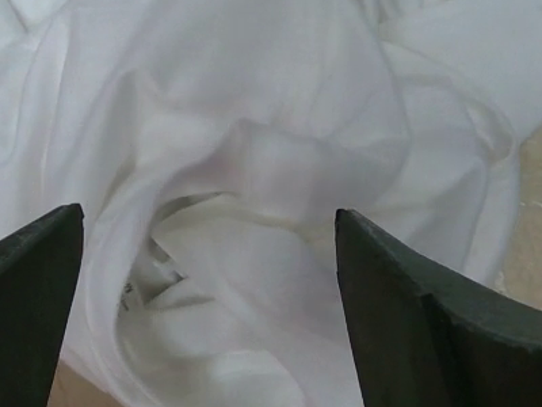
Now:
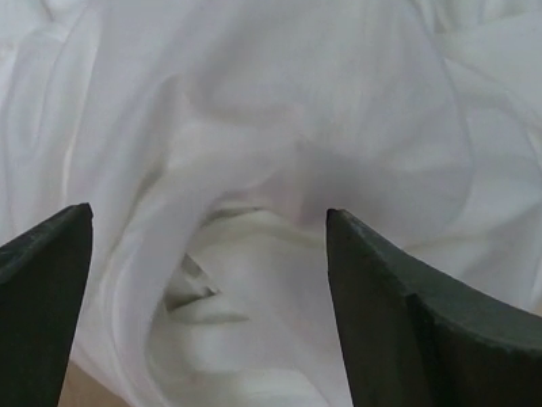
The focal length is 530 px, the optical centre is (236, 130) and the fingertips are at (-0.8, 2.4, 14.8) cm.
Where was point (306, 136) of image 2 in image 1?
[258, 122]
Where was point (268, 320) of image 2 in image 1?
[234, 300]
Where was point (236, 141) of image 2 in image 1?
[194, 132]
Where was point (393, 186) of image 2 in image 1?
[339, 162]
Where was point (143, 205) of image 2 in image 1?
[115, 198]
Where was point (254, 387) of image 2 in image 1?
[226, 368]
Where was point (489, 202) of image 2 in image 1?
[430, 172]
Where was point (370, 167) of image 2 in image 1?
[318, 146]
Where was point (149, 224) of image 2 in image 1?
[118, 214]
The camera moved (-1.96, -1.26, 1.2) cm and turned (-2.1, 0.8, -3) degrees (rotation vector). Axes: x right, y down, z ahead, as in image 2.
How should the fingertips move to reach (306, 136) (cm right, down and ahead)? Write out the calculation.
Same point in image 1: (258, 122)
Lens distortion: small
Without the rotation = (258, 122) rotated by (2.1, -0.8, 3) degrees = (252, 104)
Shift in x = 252 - 306 = -54 px
Pixels from centre = 252 - 236 = 16 px
Depth = (focal length * move right - pixels from centre * move ahead) / shift = (530 * (-1.96) - 16 * 1.2) / (-54) = (-1038.8 - 19.2) / (-54) = -1058 / (-54) = 19.6 cm
Right of the camera = (x - centre x) * depth / focal length = (306 - 236) * 19.6 / 530 = 2.6 cm
Down from the camera = (y - centre y) * depth / focal length = (136 - 130) * 19.6 / 530 = 0.2 cm
Offset = (right, down, depth) - fingertips = (2.6, 0.2, 19.6) - (-0.8, 2.4, 14.8) = (3.4, -2.2, 4.8) cm
Between the fingers? no
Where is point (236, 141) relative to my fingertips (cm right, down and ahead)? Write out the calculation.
Same point in image 1: (194, 132)
Lens distortion: small
Without the rotation = (194, 132) rotated by (2.1, -0.8, 3) degrees = (187, 110)
Shift in x = 187 - 236 = -49 px
Pixels from centre = 187 - 236 = -49 px
Depth = (focal length * move right - pixels from centre * move ahead) / shift = (530 * (-1.96) - (-49) * 1.2) / (-49) = (-1038.8 - (-58.8)) / (-49) = -980 / (-49) = 20.0 cm
Right of the camera = (x - centre x) * depth / focal length = (236 - 236) * 20.0 / 530 = 0.0 cm
Down from the camera = (y - centre y) * depth / focal length = (141 - 130) * 20.0 / 530 = 0.4 cm
Offset = (right, down, depth) - fingertips = (0.0, 0.4, 20.0) - (-0.8, 2.4, 14.8) = (0.8, -2.0, 5.2) cm
Between the fingers? no
